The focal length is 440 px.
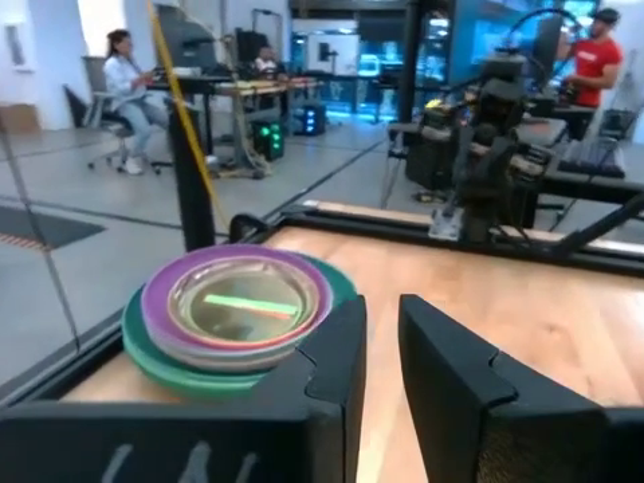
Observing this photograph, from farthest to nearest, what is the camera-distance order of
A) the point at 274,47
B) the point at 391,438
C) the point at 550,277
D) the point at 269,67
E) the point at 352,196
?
1. the point at 274,47
2. the point at 269,67
3. the point at 352,196
4. the point at 550,277
5. the point at 391,438

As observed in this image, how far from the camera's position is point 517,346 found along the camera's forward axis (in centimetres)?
50.0

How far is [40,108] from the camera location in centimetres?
523.1

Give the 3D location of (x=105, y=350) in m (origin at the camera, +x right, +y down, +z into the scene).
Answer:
(-0.227, 0.115, 0.464)

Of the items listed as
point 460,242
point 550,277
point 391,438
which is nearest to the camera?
point 391,438

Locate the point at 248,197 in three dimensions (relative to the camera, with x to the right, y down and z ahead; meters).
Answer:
(-0.562, -0.338, 3.415)

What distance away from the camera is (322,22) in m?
4.75

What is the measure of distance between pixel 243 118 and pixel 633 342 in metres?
3.71

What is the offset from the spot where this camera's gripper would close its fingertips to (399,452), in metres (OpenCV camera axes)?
(0.050, 0.158, 0.252)

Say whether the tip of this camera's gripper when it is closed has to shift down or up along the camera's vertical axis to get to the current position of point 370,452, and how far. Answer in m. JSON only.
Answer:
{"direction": "down", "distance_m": 0.157}

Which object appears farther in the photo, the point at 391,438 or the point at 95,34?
the point at 95,34

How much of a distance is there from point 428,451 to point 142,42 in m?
5.76

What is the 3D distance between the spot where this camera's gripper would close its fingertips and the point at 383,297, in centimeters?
50.4

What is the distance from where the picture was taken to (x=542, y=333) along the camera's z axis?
52.7 cm

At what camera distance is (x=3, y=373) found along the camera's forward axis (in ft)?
5.72

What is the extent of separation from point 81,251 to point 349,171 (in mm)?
2341

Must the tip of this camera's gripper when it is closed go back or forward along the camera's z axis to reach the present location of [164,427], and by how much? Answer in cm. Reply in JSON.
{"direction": "back", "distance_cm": 7.4}

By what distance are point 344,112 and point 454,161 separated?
474.0 centimetres

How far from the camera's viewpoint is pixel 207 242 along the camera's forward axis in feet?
5.99

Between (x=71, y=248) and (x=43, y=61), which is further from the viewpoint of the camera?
(x=43, y=61)

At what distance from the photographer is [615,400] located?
16.43 inches

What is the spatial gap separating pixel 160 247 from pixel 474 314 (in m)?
2.60

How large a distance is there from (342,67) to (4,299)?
3.95 metres

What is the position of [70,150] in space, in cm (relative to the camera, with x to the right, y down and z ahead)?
(-293.5, -105.8, 519.7)

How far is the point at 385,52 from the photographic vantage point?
486.5 centimetres

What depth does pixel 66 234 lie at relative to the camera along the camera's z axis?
3.02 metres

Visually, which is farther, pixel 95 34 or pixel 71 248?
pixel 95 34
